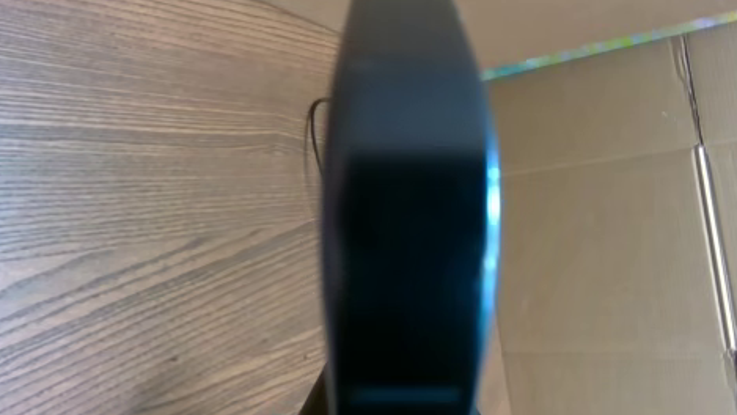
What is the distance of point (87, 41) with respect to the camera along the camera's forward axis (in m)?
0.40

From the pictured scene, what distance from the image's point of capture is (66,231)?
37.3 centimetres

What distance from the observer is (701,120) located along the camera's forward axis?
2.974 ft

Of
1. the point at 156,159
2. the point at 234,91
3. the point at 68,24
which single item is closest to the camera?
the point at 68,24

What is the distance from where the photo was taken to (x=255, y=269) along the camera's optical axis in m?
0.52

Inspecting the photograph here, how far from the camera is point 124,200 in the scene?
413mm

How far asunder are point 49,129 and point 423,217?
1.319 ft

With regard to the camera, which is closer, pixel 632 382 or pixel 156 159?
pixel 156 159

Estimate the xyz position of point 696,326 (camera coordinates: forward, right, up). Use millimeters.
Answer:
(933, 622, -225)

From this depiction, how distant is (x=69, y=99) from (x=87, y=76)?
25mm

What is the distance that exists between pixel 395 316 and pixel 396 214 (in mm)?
10

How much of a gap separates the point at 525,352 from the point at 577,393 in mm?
128

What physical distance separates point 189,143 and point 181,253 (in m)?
0.10

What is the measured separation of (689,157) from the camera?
92.1 cm

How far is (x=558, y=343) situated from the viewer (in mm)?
1063

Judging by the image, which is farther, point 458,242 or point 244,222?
point 244,222

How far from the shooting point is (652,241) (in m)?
0.96

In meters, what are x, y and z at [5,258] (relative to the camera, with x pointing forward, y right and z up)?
(0.340, -0.230, -0.032)

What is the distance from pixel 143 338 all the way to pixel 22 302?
9.3cm

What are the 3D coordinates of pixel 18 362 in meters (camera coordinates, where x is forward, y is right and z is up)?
(0.339, -0.219, -0.097)

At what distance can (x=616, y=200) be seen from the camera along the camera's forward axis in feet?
3.26

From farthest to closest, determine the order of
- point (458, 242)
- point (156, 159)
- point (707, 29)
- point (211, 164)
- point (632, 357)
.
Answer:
1. point (632, 357)
2. point (707, 29)
3. point (211, 164)
4. point (156, 159)
5. point (458, 242)

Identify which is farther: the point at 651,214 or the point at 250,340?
the point at 651,214
